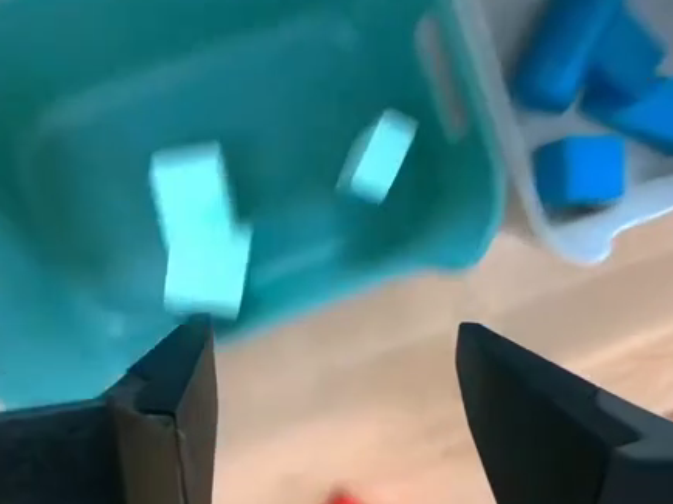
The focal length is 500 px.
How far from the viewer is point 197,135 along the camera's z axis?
24.6 centimetres

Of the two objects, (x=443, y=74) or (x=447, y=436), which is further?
(x=447, y=436)

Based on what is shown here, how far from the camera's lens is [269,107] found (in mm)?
249

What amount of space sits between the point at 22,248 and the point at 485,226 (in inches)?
7.96

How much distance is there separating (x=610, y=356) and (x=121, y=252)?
0.271 m

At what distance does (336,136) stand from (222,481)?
19.2 cm

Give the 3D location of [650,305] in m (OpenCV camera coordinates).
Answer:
(0.178, 0.030, 0.284)

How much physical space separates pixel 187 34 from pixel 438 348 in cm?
20.1

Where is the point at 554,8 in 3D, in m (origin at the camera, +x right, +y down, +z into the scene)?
(0.105, -0.117, 0.241)

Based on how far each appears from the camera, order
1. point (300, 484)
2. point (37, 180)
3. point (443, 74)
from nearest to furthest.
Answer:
point (443, 74)
point (37, 180)
point (300, 484)

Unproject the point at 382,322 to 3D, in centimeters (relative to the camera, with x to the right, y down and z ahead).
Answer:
(2.5, 3.8, 26.8)

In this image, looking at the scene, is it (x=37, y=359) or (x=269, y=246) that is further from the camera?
(x=269, y=246)

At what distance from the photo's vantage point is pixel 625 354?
11.20 inches

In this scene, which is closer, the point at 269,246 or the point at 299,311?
the point at 299,311

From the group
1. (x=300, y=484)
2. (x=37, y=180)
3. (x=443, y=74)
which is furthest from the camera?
(x=300, y=484)

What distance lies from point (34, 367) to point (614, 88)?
0.980 ft

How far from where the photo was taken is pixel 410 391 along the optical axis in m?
0.273

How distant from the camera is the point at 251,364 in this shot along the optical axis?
0.262 meters

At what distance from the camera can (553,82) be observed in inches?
9.27

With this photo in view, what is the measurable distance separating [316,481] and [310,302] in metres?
0.121

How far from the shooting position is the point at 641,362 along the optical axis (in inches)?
11.26

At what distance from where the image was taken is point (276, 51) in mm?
246

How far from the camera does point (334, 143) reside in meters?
0.254
